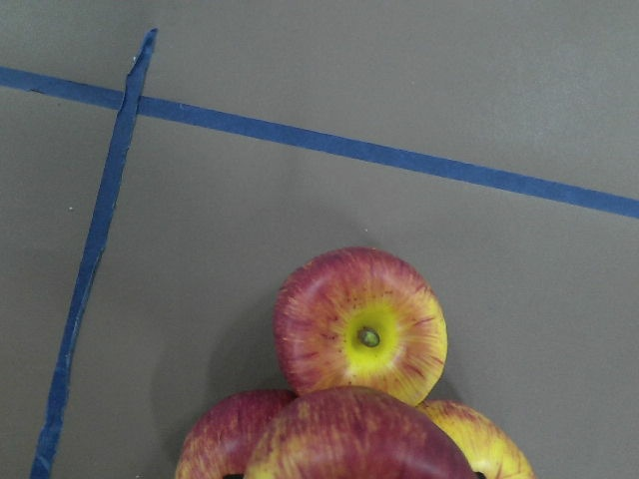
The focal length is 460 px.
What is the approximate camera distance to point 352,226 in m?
0.234

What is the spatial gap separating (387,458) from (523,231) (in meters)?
0.159

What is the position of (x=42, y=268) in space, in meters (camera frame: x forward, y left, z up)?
(0.225, 0.135, -0.013)

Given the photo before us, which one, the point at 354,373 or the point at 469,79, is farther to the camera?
the point at 469,79

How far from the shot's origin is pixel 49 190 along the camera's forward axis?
22.8 cm

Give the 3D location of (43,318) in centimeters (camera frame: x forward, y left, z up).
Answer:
(22.3, 13.3, -3.7)

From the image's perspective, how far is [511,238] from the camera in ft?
0.779

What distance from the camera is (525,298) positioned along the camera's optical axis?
235 mm

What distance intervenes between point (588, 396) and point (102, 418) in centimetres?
23.9

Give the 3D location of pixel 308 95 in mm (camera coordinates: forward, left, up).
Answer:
(238, 6, 75)

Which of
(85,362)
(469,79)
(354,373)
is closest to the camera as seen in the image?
(354,373)

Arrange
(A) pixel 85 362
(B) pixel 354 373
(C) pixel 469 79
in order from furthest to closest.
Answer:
(C) pixel 469 79, (A) pixel 85 362, (B) pixel 354 373

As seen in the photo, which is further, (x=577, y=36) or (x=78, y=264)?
(x=577, y=36)

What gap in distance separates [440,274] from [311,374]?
3.83 inches

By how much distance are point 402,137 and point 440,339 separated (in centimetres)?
11.1

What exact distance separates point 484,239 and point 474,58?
9.6 cm

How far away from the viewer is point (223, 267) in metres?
0.229

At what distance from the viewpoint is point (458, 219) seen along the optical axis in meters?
0.237

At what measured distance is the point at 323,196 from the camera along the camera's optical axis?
234mm

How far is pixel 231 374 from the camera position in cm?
22.5

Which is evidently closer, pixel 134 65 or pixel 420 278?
pixel 420 278

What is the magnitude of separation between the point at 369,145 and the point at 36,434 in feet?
0.700

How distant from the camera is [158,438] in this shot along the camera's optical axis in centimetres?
22.1
